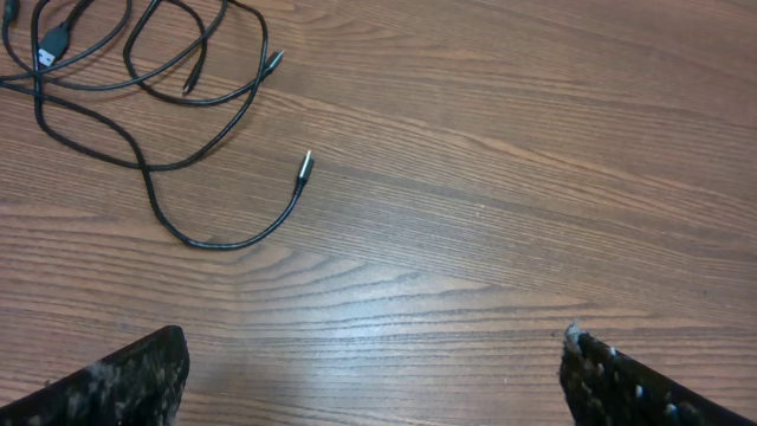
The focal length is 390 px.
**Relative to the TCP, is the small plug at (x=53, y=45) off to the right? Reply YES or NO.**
NO

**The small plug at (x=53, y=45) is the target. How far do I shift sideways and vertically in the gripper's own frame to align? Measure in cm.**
30.4 to the left, 5.7 up

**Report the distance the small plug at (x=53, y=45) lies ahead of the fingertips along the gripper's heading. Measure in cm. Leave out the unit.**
31.6

